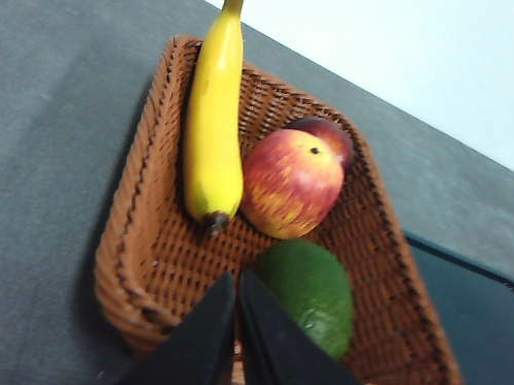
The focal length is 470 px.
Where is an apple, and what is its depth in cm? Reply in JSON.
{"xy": [291, 184], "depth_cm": 30.0}
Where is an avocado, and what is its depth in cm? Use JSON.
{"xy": [312, 290], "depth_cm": 23.4}
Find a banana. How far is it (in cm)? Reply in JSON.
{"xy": [215, 122], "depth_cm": 32.2}
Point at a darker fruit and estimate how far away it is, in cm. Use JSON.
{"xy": [328, 131], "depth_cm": 36.4}
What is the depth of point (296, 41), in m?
0.71
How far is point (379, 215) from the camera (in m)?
0.34
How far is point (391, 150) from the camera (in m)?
0.62
